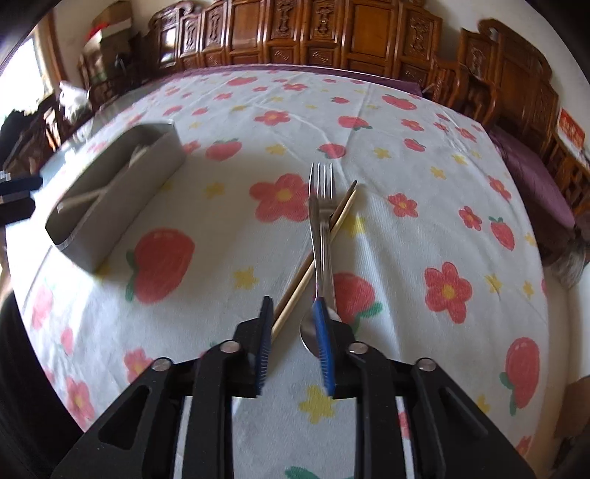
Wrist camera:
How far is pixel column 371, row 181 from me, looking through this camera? The depth is 9.1 inches.
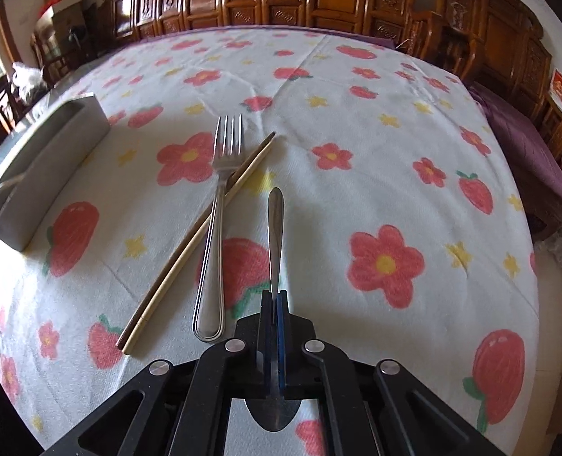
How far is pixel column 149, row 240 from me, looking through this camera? The depth is 6.1 inches.
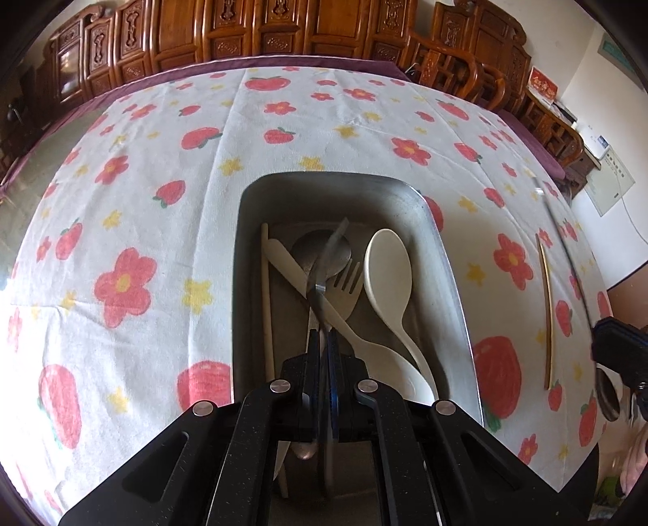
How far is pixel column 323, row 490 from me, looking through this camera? The depth is 4.6 inches.
